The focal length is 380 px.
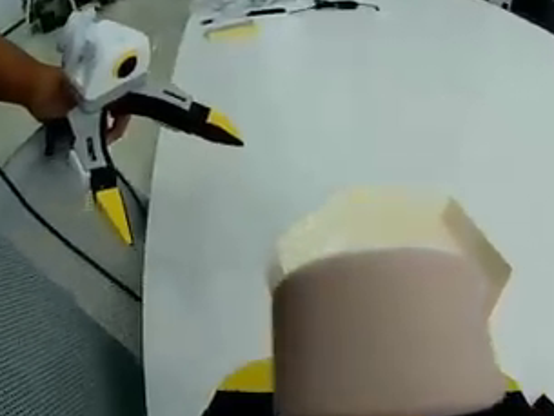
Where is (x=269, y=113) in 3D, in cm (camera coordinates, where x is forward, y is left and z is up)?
(61.2, 1.5, 15.2)

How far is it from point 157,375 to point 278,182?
274 mm

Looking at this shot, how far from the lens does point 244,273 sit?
0.385m

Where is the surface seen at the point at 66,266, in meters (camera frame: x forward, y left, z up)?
(0.367, 0.231, -0.063)

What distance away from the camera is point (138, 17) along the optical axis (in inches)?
171.79

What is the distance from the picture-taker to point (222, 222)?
0.440m

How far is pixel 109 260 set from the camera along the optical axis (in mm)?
398

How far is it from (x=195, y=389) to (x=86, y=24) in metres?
0.327

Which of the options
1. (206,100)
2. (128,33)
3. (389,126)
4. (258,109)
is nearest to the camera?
(128,33)

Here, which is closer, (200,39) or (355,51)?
(355,51)

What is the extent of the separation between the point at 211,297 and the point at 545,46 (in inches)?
44.64

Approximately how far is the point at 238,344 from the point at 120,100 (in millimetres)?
263

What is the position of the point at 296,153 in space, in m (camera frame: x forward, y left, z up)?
(0.524, -0.027, 0.075)

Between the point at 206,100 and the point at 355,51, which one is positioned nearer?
the point at 206,100

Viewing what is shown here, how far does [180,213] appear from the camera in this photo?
45.6cm

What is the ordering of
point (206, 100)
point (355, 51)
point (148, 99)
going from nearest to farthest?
point (148, 99) → point (206, 100) → point (355, 51)

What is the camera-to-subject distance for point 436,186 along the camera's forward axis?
45.0 cm

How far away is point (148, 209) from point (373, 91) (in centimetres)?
42.9

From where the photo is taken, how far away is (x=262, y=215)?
1.451 feet

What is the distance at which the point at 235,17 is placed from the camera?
104.4cm

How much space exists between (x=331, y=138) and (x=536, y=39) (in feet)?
2.978

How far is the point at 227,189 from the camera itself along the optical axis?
0.480 meters

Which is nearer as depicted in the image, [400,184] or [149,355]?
[149,355]
